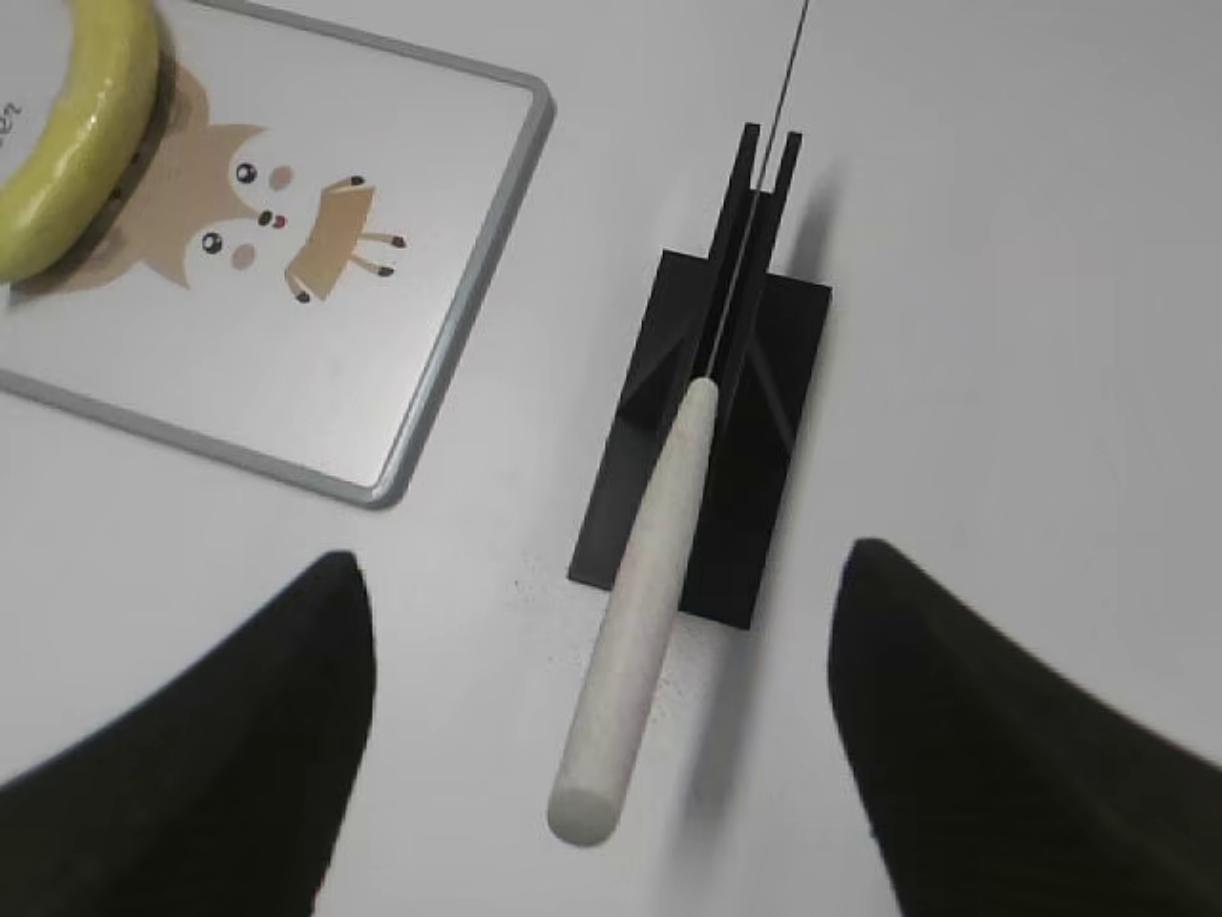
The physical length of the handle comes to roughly 129 millimeters.
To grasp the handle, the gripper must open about 18 millimeters.
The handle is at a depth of 242 millimeters.
